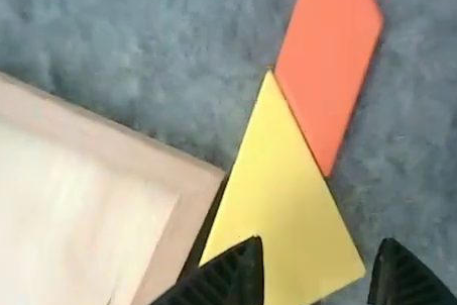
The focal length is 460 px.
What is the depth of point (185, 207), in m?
0.139
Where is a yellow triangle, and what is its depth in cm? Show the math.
Pixel: (278, 200)
Opposite edges: (213, 226), (319, 174)
Size in the image = √((319 − 213)² + (226 − 174)²) = 118 px
Physical size ≈ 3.7 cm
Distance = focal length × physical size ÷ size in the image = 460 × 3.7 ÷ 118 = 14.4 cm
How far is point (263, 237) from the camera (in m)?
0.144
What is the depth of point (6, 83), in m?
0.128
